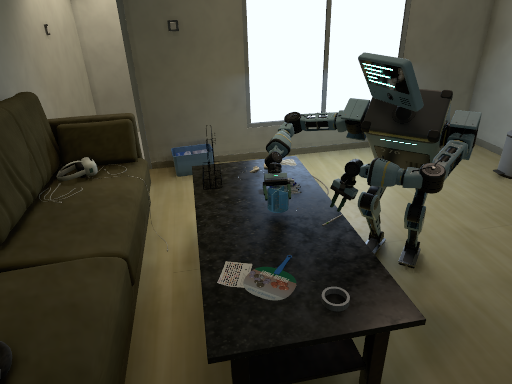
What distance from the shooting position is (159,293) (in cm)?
197.4

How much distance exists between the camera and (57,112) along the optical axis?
3.14 m

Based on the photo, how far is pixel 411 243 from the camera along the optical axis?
211.3cm

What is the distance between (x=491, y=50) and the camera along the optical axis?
351.7 cm

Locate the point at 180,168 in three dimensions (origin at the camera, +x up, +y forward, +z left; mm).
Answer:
(212, 3294, 680)

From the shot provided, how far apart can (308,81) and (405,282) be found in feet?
7.07

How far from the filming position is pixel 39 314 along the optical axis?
49.73 inches

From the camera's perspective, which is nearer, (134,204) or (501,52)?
(134,204)

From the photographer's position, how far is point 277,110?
3532 millimetres

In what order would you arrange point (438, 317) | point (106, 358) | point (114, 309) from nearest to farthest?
point (106, 358)
point (114, 309)
point (438, 317)

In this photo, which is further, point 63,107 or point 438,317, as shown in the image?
point 63,107

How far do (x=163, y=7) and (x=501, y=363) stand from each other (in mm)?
3164

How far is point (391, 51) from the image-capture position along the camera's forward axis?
3484mm

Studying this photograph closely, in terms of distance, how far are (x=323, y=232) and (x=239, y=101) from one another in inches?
81.87

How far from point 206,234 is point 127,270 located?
368 mm

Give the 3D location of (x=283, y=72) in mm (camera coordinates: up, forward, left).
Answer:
(1105, 3383, -254)

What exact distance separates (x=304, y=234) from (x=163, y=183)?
75.19 inches

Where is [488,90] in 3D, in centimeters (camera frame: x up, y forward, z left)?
(100.1, 360.6, -229.2)

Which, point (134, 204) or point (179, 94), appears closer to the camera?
point (134, 204)

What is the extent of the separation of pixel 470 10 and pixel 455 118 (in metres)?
2.54

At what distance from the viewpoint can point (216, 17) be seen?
3.05 m

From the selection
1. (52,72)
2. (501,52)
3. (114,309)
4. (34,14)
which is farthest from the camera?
(501,52)

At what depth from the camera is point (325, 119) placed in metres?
1.92
